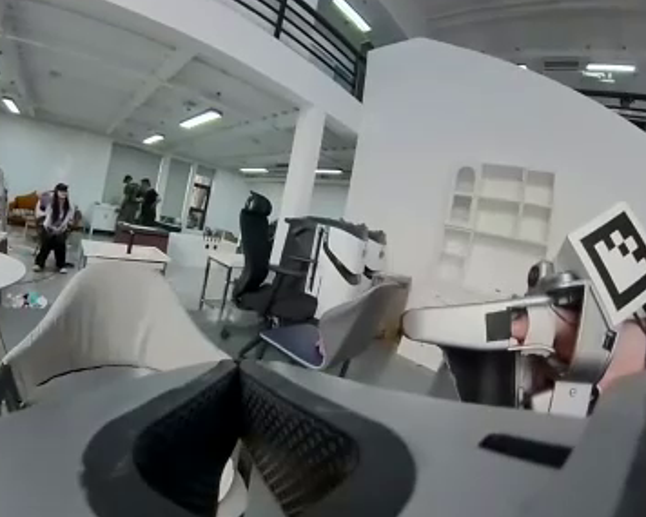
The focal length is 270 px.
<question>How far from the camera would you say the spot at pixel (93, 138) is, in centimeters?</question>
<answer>Around 385.2 centimeters.</answer>
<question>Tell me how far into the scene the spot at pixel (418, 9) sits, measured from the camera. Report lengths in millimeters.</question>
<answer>Around 4454 millimeters.</answer>
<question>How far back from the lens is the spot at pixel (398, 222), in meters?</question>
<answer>Around 3.286 meters.</answer>
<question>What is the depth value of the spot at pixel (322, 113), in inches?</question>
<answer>Around 118.2 inches.</answer>
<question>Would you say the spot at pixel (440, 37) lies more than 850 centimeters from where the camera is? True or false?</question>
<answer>False.</answer>
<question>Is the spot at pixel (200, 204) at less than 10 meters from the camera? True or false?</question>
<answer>True.</answer>
